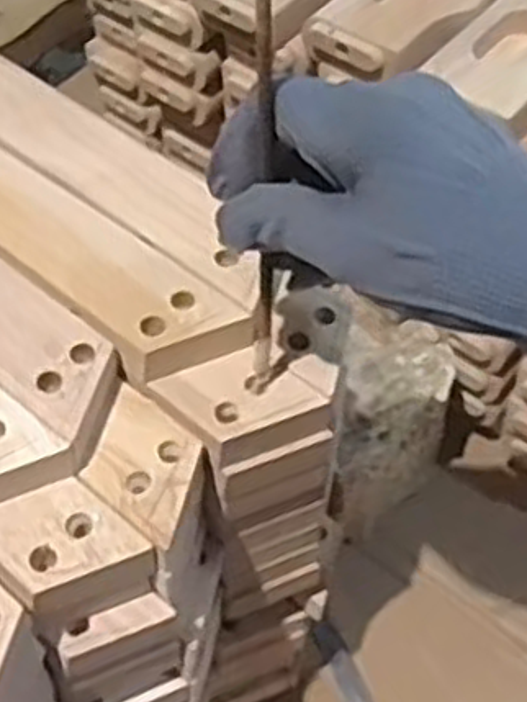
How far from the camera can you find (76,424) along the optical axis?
38.2 cm

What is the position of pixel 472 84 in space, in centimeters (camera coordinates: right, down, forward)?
(11.2, -14.5, 55.2)

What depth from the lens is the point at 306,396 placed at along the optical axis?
416mm

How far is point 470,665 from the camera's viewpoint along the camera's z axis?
2.248 feet

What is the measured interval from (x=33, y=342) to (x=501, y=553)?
1.394 ft

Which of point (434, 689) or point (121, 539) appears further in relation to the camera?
point (434, 689)

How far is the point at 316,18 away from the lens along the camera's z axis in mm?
580

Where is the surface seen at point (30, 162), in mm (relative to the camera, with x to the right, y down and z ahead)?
(-111, -89, 467)

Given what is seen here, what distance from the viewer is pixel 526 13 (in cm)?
58.8

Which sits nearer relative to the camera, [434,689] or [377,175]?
[377,175]

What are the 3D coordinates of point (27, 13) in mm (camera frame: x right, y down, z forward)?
(-224, -322, 920)

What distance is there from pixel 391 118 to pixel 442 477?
490mm

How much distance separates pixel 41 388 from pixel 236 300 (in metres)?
0.087

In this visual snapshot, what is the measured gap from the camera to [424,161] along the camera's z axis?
0.931 ft

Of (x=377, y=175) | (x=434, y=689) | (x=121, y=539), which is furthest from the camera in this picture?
(x=434, y=689)

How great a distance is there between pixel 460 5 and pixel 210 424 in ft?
1.057

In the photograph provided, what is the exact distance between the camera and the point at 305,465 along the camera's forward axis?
1.445 ft

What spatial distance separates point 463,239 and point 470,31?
0.341 meters

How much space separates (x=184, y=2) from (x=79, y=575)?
0.403 m

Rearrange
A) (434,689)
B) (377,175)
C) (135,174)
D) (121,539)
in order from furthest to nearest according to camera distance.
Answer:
(434,689)
(135,174)
(121,539)
(377,175)

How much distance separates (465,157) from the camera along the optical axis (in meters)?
0.284

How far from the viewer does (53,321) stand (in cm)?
41.2
